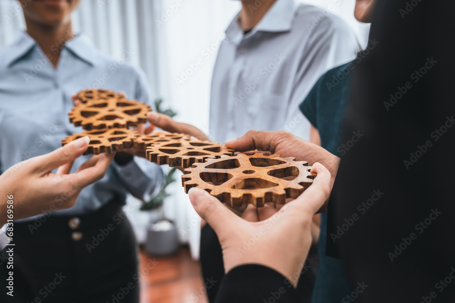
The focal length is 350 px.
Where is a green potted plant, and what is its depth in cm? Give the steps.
Position in the image: (158, 220)
Endpoints: (161, 100), (161, 254)
Size in pixels = 254 - 100 = 154 px
Physical size ≈ 72.7 cm
Distance from the camera = focal length · physical size / size in pixels = 350 · 72.7 / 154 = 165.2 cm
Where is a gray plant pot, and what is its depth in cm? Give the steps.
Position in the image: (162, 240)
Endpoints: (145, 243), (178, 238)
Size in pixels = √((178 - 145)² + (243 - 238)²) = 33 px
Physical size ≈ 15.5 cm
Distance from the camera = focal length · physical size / size in pixels = 350 · 15.5 / 33 = 164.4 cm
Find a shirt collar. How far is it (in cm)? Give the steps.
Position in the image: (71, 45)
Endpoints: (6, 53), (95, 48)
Size in pixels = √((95 - 6)² + (53 - 48)²) = 89 px
Physical size ≈ 20.8 cm
Distance from the camera = focal length · physical size / size in pixels = 350 · 20.8 / 89 = 81.8 cm
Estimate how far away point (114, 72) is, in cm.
87.0
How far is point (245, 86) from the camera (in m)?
0.808
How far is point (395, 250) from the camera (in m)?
0.363
